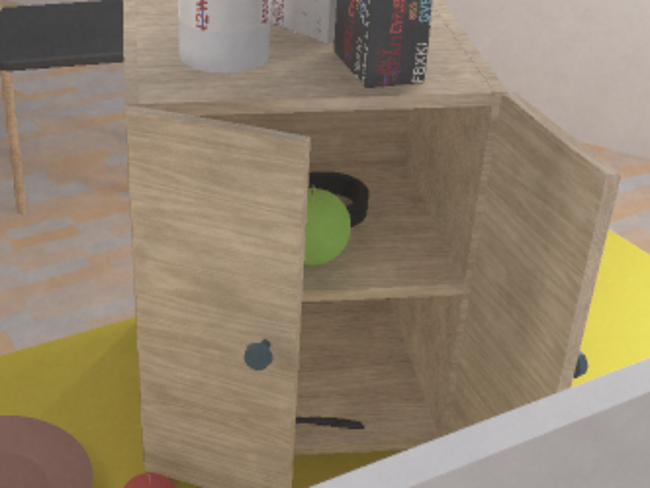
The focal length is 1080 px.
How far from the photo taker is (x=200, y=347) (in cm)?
105.6

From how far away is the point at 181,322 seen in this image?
1.047 m

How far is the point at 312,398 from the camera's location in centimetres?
127.8

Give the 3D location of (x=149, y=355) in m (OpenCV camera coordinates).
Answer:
(-0.178, 0.114, 1.082)

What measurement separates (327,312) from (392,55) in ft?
1.671

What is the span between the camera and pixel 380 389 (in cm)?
130.2

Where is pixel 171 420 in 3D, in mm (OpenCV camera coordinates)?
(-161, 186, 1119)

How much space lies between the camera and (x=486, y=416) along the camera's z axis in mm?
1132

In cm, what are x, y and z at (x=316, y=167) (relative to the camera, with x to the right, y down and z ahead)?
(-1.2, -9.3, 132.5)

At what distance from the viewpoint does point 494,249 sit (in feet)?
3.498

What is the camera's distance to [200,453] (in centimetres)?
113.0

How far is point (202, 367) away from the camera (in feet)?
3.503

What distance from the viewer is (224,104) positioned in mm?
973
